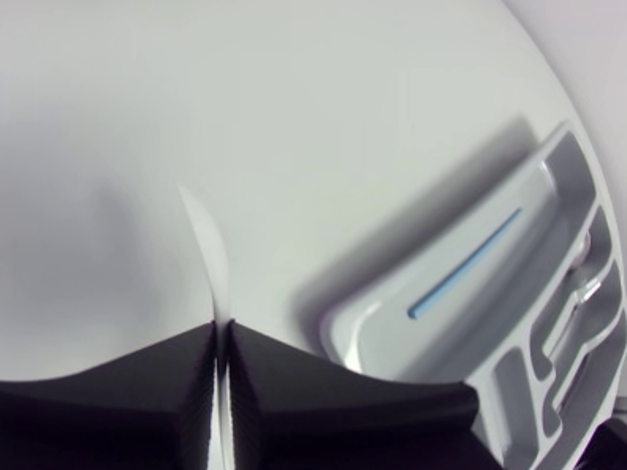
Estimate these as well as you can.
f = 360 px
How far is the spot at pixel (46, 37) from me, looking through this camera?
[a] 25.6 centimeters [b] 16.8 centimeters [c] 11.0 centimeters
b
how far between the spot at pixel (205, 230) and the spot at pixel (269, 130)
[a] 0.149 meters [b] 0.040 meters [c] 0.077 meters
c
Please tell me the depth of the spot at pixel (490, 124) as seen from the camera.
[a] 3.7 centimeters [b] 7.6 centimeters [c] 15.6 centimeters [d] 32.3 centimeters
d
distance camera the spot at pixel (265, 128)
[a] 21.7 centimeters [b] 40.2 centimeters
a
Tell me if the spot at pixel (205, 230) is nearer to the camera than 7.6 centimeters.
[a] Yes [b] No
b
